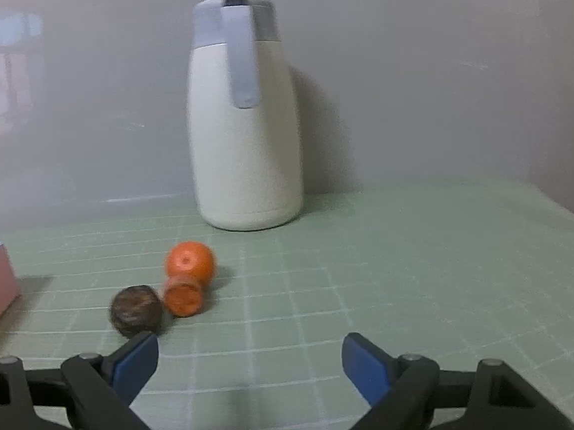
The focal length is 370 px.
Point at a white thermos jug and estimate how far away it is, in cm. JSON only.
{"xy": [244, 131], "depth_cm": 35.7}
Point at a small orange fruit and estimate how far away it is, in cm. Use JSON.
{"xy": [184, 296], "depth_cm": 26.4}
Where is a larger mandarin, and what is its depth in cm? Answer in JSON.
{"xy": [189, 261], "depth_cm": 28.6}
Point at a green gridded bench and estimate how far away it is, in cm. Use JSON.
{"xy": [435, 271], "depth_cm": 29.8}
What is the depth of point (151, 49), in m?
0.42
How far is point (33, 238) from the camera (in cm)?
45.2
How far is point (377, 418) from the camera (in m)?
0.06
